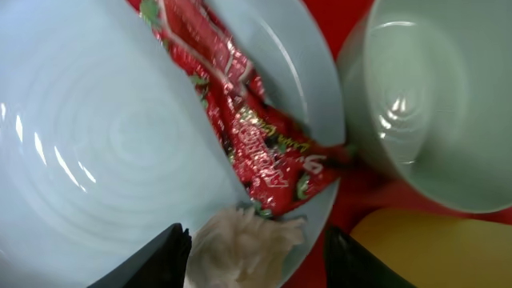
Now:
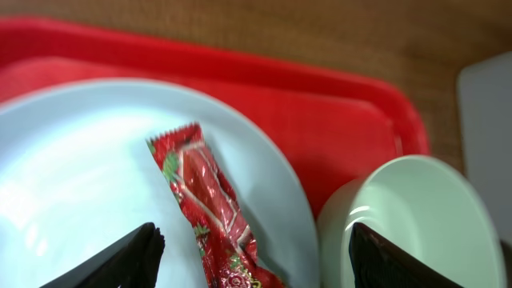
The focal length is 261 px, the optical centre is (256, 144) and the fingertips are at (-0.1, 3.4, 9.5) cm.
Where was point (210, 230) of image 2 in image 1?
[210, 81]
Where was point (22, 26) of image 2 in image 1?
out of view
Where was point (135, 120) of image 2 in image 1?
out of view
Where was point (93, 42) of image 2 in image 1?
out of view
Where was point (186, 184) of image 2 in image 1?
[172, 30]
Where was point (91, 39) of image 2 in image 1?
out of view
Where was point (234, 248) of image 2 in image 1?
[239, 93]
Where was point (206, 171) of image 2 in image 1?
[191, 10]
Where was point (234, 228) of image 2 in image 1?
[234, 65]
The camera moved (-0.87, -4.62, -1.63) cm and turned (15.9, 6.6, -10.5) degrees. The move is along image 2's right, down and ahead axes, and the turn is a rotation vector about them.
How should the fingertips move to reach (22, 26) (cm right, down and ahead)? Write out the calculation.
Same point in image 1: out of view, so can't triangulate
Depth by eye ≈ 12.3 cm
Right of the camera ≈ -11.2 cm
Down from the camera ≈ -5.6 cm
Offset = (right, down, depth) − fingertips = (-11.2, -5.6, 12.3) − (-0.1, 3.4, 9.5) = (-11.1, -9.0, 2.8) cm
Is that point where the fingertips would close? no
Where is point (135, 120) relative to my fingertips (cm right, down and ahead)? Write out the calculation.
Same point in image 1: out of view, so can't triangulate
Depth by eye ≈ 13.5 cm
Right of the camera = (x − centre x) × depth / focal length = (135 − 256) × 13.5 / 261 = -6.3 cm
Down from the camera = (y − centre y) × depth / focal length = (120 − 144) × 13.5 / 261 = -1.2 cm
Offset = (right, down, depth) − fingertips = (-6.3, -1.2, 13.5) − (-0.1, 3.4, 9.5) = (-6.2, -4.6, 4.0) cm
Is that point where the fingertips would close? no
